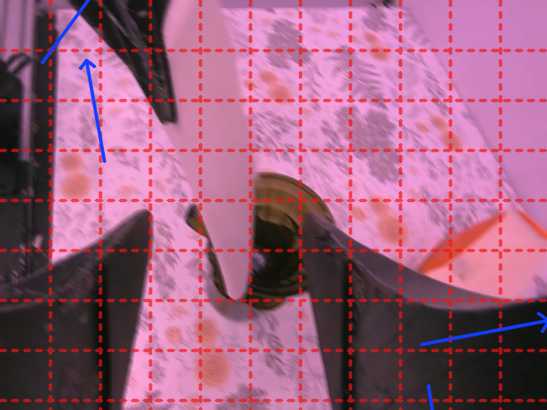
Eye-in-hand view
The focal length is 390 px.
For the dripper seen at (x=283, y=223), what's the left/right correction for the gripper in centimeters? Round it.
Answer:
right: 5 centimeters
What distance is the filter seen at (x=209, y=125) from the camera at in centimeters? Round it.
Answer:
17 centimeters
